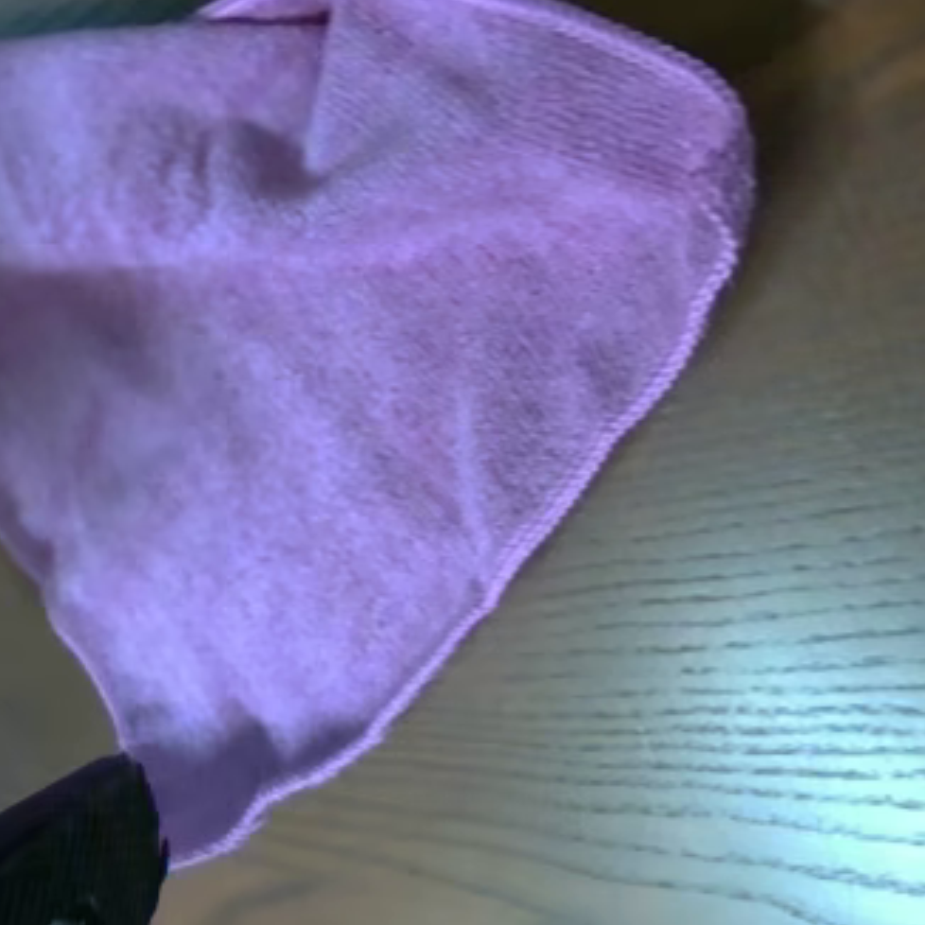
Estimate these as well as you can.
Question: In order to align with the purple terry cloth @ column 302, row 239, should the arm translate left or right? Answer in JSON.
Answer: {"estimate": "left"}

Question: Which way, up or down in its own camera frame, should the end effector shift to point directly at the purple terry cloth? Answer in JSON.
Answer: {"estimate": "up"}

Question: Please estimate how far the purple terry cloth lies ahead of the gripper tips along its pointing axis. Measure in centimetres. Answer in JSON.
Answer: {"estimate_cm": 15.9}

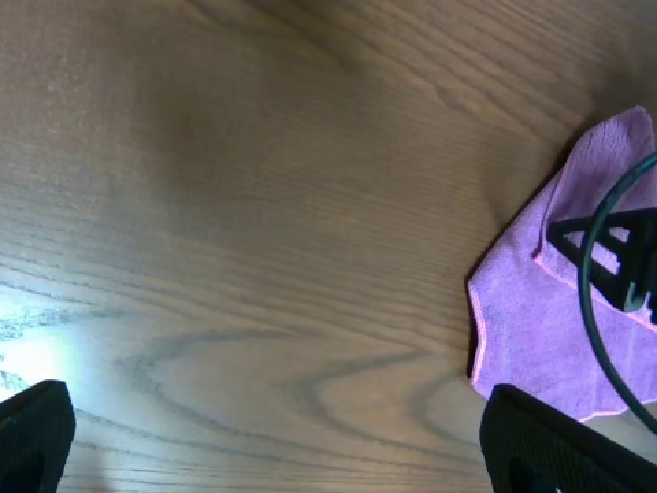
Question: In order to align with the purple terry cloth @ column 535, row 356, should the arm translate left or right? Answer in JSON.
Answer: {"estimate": "right"}

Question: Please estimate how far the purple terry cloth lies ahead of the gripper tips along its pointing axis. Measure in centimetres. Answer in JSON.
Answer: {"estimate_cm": 22.3}

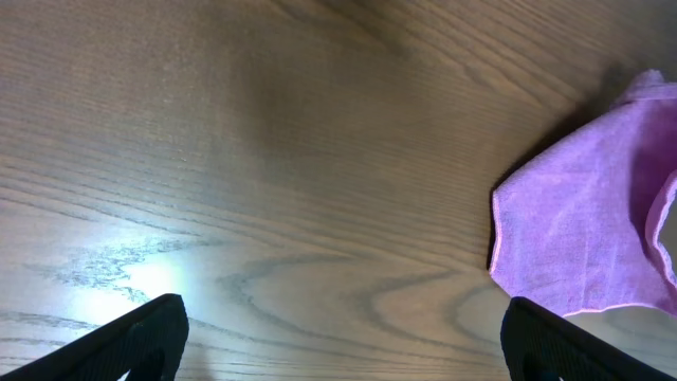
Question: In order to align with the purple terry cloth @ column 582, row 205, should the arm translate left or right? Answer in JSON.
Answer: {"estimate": "right"}

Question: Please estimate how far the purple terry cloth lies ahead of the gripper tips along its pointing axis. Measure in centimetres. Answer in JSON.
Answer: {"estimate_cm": 26.2}

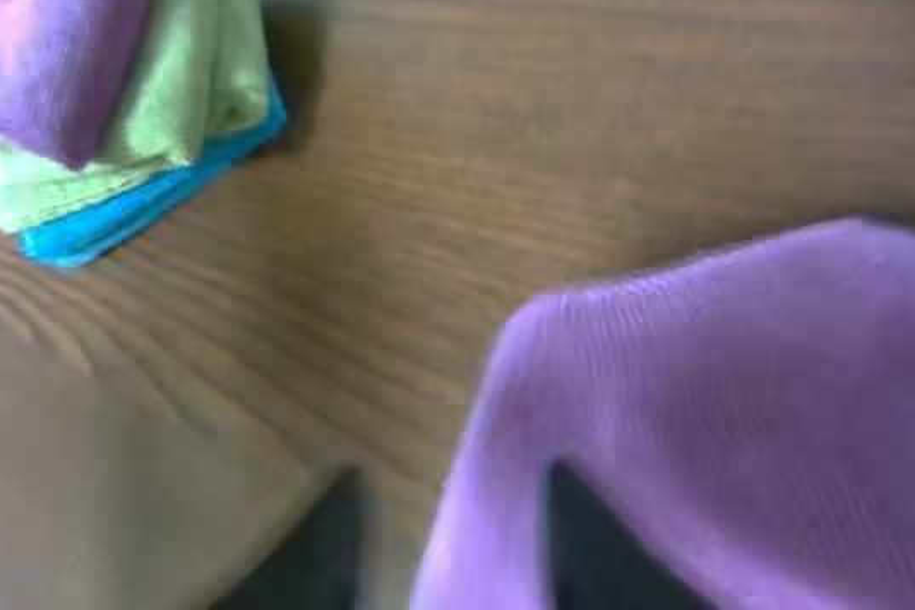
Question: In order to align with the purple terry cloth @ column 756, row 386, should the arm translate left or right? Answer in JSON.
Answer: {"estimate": "right"}

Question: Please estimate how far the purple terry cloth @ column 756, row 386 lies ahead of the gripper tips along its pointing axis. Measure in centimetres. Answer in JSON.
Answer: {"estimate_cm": 4.1}

